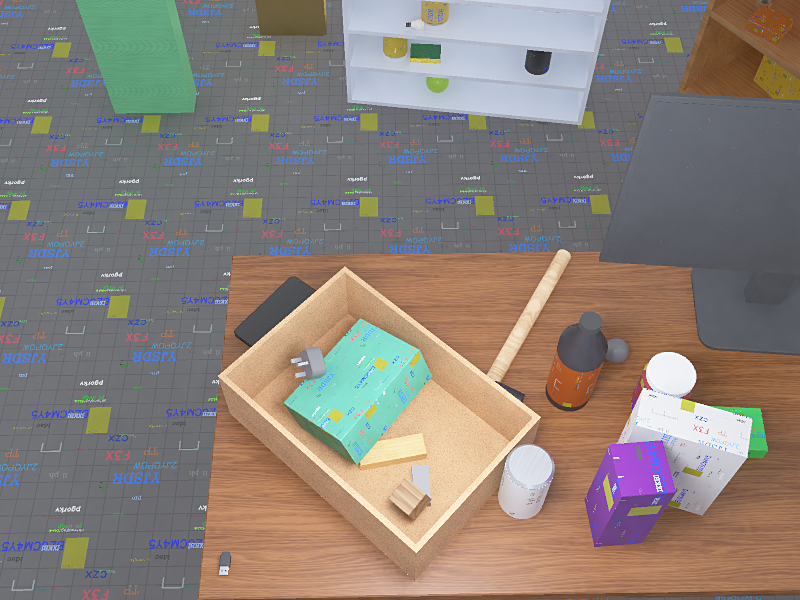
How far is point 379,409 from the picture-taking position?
1324mm

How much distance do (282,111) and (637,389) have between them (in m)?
1.836

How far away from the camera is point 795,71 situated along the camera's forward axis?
2.229 meters

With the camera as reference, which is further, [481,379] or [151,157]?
[151,157]

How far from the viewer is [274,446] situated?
1359mm

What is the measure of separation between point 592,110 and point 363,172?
2.496 feet

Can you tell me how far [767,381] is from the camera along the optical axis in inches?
57.52

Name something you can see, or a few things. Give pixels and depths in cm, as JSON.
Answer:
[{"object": "plug", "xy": [224, 563], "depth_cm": 128.9}, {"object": "cube", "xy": [410, 498], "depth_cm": 129.4}]

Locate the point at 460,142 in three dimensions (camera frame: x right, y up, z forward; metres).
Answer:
(0.185, 0.483, 2.848)

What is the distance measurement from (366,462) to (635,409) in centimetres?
39.2

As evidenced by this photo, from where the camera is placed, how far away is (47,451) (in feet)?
7.481

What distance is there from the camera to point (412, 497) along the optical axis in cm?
129.4

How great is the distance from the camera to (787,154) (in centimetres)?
122.3

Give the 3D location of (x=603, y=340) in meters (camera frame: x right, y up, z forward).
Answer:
(0.287, -0.057, 1.310)

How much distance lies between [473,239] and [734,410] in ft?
4.337

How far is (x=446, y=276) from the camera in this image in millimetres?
1569

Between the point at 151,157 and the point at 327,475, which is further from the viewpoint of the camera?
the point at 151,157

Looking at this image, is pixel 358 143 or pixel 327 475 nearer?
pixel 327 475
